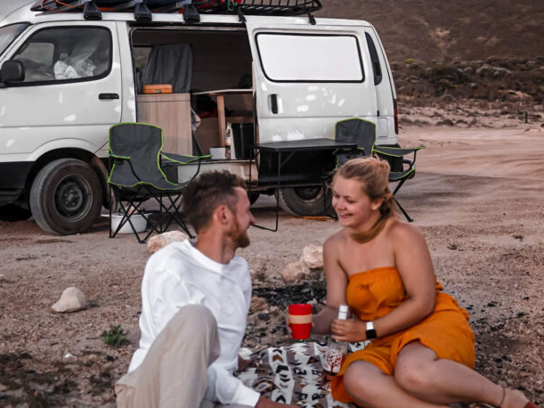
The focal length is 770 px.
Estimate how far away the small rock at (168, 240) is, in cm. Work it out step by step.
Opposite edges: (147, 250), (186, 233)
Physical size ≈ 32.0 cm
Size in the image = √((186 - 147)² + (250 - 233)²) = 43 px
Distance = focal length × physical size / size in the image = 770 × 32.0 / 43 = 573.0 cm
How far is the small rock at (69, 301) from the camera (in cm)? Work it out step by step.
Opposite edges: (51, 306), (86, 306)
Physical size ≈ 19.9 cm
Size in the image = 86 - 51 = 35 px
Distance = focal length × physical size / size in the image = 770 × 19.9 / 35 = 437.8 cm
